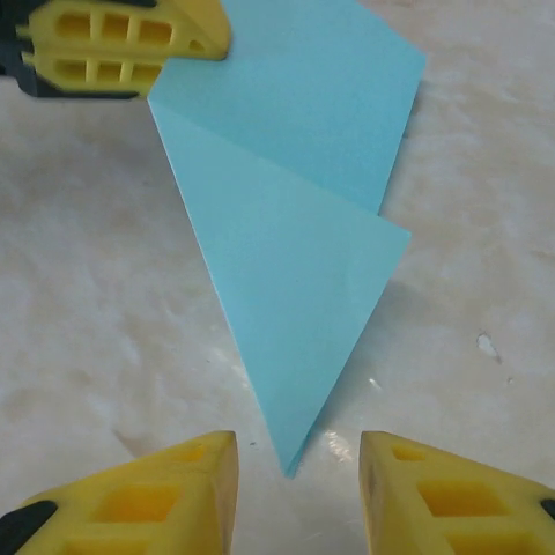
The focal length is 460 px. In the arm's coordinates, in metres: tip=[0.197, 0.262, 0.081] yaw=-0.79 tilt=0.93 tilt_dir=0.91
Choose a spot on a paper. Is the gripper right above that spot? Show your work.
Paper: pixel (281, 133)
Spot straight below the gripper: (336, 478)
Error right in the picture ≈ -0.010 m
Error up in the picture ≈ 0.112 m
Picture right, in the arm's axes = (cos(yaw), sin(yaw)) = (cos(-0.79), sin(-0.79)) = (0.704, -0.710)
Picture up, in the arm's axes = (-sin(yaw), cos(yaw)) = (0.710, 0.704)
Move = error right * picture right + error up * picture up = -0.010 * (0.704, -0.710) + 0.112 * (0.710, 0.704) = (0.072, 0.086) m
Target = tip + move = (0.197, 0.262) + (0.072, 0.086) = (0.269, 0.348) m
Length of the move = sqrt(0.072^2 + 0.086^2) = 0.112 m
Lined up (within 0.02 m)? 0.112 >= 0.02, so no
